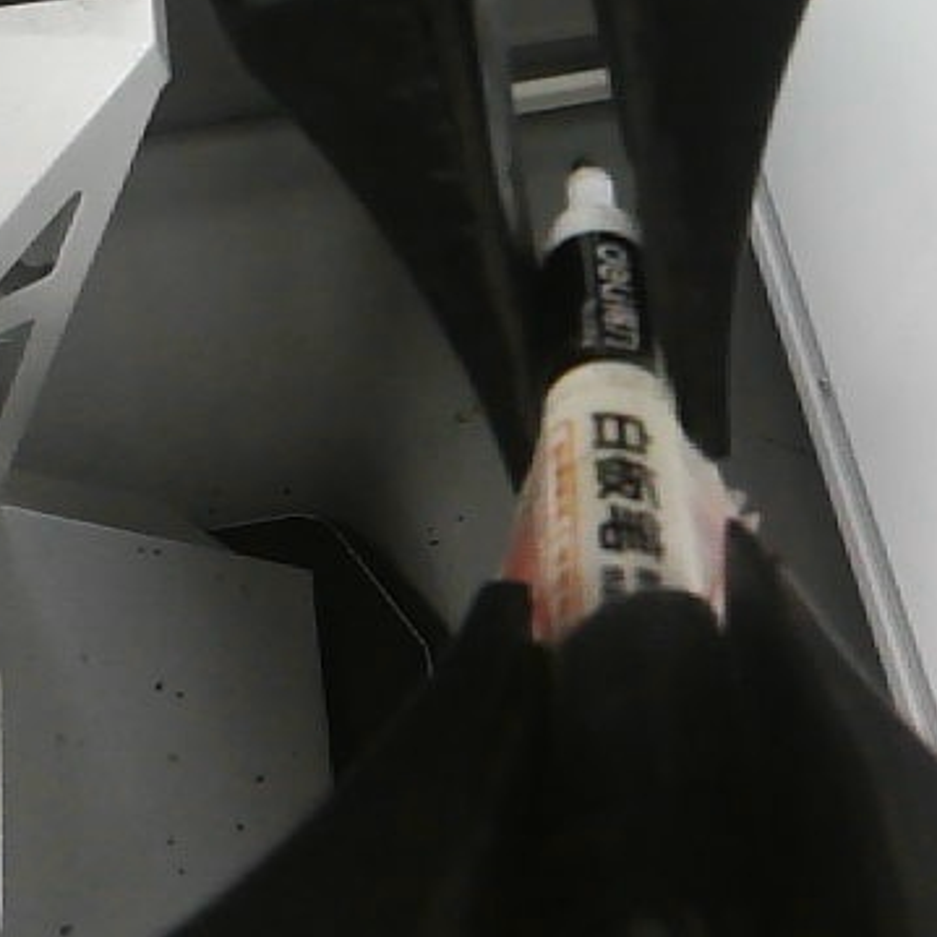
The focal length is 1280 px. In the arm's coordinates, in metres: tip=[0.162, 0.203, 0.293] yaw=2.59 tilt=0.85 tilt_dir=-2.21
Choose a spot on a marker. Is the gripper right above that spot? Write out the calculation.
Marker: at (606, 486)
Where the gripper would land: (651, 678)
Offset right in the picture ≈ -0.004 m
Offset up in the picture ≈ 0.018 m
Picture right, in the arm's axes = (cos(yaw), sin(yaw)) = (cos(2.59), sin(2.59)) = (-0.852, 0.524)
Picture up, in the arm's axes = (-sin(yaw), cos(yaw)) = (-0.524, -0.852)
Move = offset right × picture right + offset up × picture up = -0.004 × (-0.852, 0.524) + 0.018 × (-0.524, -0.852) = (-0.006, -0.017) m
New position = tip + move = (0.162, 0.203) + (-0.006, -0.017) = (0.156, 0.186) m
Length of the move = √((-0.006)² + (-0.017)²) = 0.018 m
Lined up (within 0.02 m)? 0.018 < 0.02, so yes
